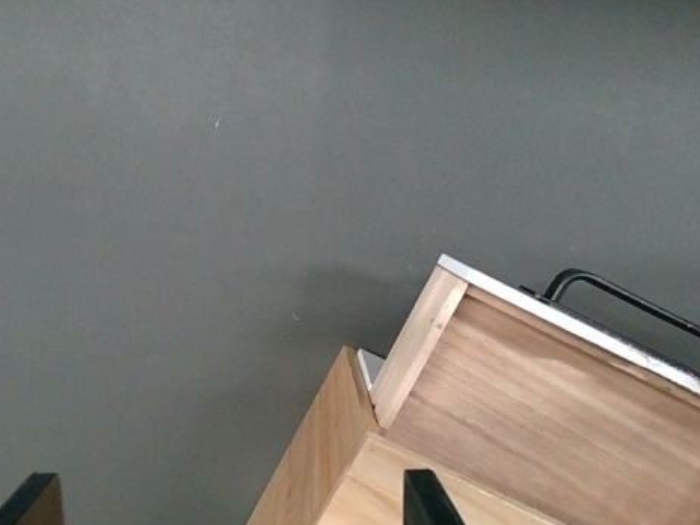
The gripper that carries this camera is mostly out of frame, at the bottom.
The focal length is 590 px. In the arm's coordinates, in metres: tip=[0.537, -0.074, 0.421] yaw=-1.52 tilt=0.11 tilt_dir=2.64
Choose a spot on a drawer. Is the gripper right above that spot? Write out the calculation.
Drawer: at (569, 420)
Spot straight below the gripper: (285, 274)
Offset right in the image ≈ 0.234 m
Offset up in the image ≈ -0.103 m
Image right, in the arm's axes = (cos(yaw), sin(yaw)) = (cos(-1.52), sin(-1.52)) = (0.051, -0.999)
Image up, in the arm's axes = (-sin(yaw), cos(yaw)) = (0.999, 0.051)
Move = offset right · image right + offset up · image up = 0.234 · (0.051, -0.999) + (-0.103) · (0.999, 0.051) = (-0.091, -0.239) m
New position = tip + move = (0.537, -0.074) + (-0.091, -0.239) = (0.446, -0.313) m
Distance to move = √((-0.091)² + (-0.239)²) = 0.256 m
Lined up (within 0.02 m)? 0.256 ≥ 0.02, so no
